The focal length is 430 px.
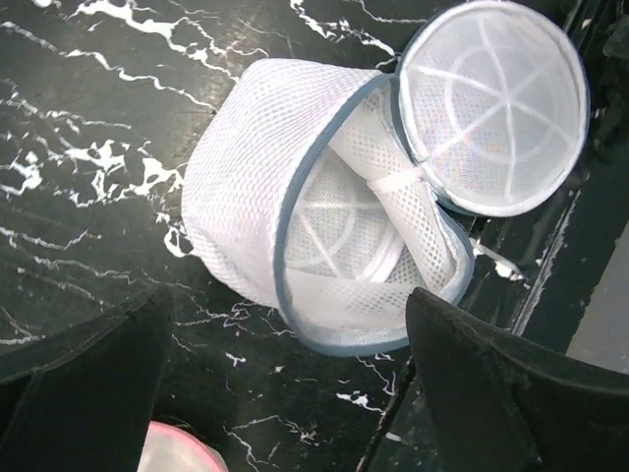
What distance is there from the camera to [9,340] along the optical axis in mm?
290

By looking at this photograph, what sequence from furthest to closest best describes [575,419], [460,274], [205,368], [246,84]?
[205,368] > [460,274] > [246,84] > [575,419]

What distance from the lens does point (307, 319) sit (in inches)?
8.21

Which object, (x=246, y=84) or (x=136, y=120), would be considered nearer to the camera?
(x=246, y=84)

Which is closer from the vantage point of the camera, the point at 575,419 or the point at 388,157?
the point at 575,419

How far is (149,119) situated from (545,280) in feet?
1.110

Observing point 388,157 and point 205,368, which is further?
point 205,368

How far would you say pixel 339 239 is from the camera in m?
0.321

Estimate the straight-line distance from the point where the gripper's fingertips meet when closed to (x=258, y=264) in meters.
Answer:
0.050

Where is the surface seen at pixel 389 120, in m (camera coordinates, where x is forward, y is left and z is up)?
(0.286, -0.050, 0.077)

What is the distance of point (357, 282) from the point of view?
11.48 inches

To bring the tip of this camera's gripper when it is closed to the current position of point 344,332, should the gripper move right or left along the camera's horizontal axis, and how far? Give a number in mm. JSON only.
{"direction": "right", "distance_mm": 24}

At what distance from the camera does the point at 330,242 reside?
320 millimetres

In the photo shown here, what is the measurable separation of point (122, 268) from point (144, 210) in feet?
0.148

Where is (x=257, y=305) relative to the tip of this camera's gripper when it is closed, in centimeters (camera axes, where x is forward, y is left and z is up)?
(17.2, 3.4, -3.3)

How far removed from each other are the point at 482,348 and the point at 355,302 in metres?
0.181

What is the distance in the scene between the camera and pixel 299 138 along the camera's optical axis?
195mm

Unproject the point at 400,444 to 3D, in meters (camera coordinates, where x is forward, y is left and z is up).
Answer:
(0.355, -0.072, -0.175)

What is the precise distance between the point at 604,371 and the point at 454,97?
0.261 meters

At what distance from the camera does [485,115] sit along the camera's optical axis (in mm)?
306

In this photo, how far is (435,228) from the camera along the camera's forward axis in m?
0.278

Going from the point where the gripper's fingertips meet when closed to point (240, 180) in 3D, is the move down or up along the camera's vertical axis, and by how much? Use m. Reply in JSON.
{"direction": "up", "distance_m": 0.046}

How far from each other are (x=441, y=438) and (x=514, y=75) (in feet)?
0.941

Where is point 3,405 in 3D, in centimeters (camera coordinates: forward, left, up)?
(5.9, 4.6, -2.5)

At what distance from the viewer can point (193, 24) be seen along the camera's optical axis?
11.56 inches

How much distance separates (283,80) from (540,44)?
22.5cm

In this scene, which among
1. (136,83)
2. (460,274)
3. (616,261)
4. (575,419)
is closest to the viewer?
(575,419)
